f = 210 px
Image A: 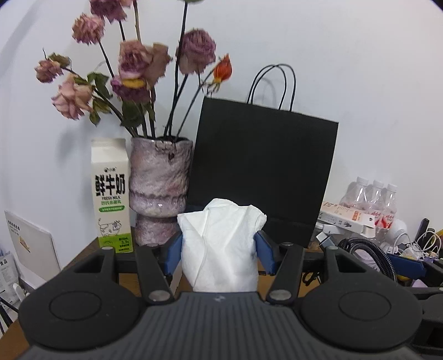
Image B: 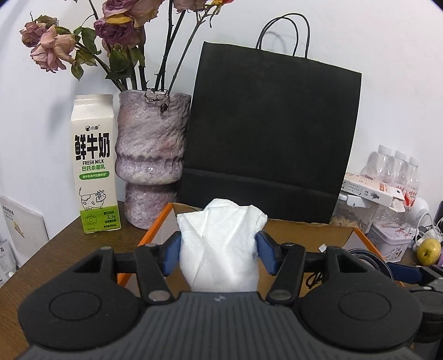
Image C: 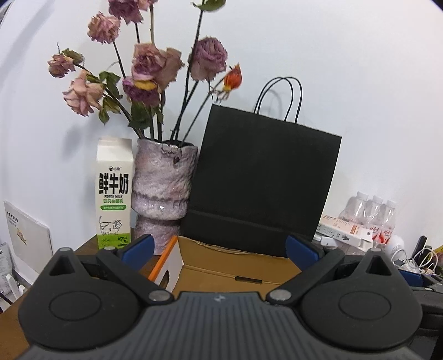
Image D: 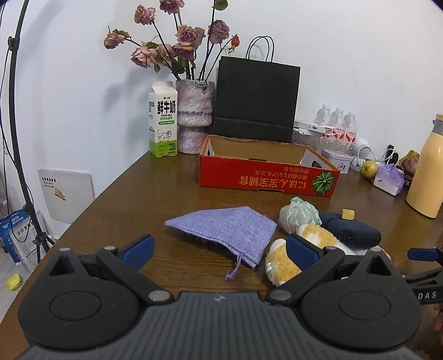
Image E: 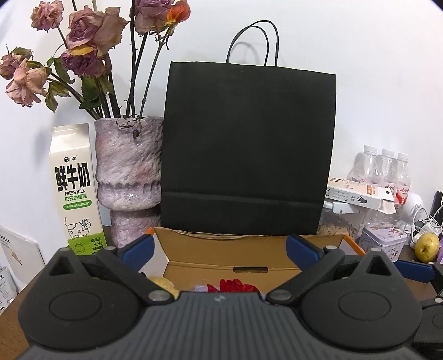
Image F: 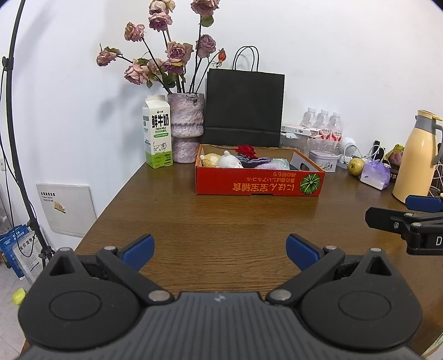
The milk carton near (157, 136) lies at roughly six hundred twenty-two millimetres from the camera.
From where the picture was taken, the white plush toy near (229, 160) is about four hundred seventy-four millimetres away.
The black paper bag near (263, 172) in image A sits three hundred sixty-four millimetres from the camera.
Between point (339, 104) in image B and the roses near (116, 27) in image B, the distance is three hundred twenty millimetres.
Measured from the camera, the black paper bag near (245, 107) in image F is six hundred forty-three millimetres away.
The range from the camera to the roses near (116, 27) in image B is one hundred seventy millimetres.
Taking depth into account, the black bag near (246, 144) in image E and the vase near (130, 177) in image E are one hundred eighty millimetres apart.
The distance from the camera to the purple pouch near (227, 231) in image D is two hundred sixty-two millimetres.
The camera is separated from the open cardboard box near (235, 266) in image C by three hundred ninety-five millimetres.
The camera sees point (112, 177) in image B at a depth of three hundred seven millimetres.
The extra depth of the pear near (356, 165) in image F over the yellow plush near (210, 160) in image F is one hundred twenty-two millimetres.
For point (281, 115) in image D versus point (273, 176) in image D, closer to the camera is point (273, 176) in image D.
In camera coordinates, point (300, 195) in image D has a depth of four hundred fifty-six millimetres.
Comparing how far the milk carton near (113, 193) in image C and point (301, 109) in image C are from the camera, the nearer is the milk carton near (113, 193) in image C.
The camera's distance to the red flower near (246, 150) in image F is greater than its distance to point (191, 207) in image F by seventy-two millimetres.
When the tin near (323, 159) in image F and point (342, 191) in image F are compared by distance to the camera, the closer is point (342, 191) in image F.
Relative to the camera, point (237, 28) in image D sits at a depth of five hundred eighty-seven millimetres.
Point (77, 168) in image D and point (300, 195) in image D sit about nine hundred sixty-eight millimetres from each other.
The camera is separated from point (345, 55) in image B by three hundred nineteen millimetres.
